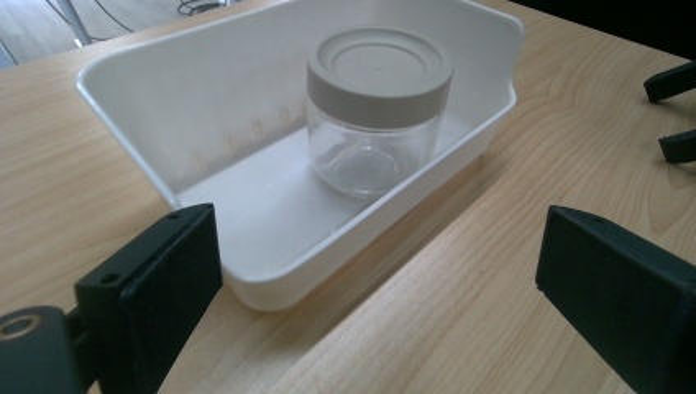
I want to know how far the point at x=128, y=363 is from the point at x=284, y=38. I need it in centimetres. 23.3 centimeters
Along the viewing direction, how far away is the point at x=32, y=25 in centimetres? 166.0 centimeters
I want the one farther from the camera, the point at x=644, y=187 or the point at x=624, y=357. the point at x=644, y=187
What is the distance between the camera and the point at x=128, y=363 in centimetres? 6.1 centimeters
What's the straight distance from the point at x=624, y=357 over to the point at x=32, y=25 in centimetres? 236.2 centimeters
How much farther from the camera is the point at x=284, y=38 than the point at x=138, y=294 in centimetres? 18.5 centimeters
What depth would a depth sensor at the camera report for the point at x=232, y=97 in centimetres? 24.2 centimeters
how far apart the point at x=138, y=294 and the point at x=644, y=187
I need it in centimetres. 32.3 centimeters
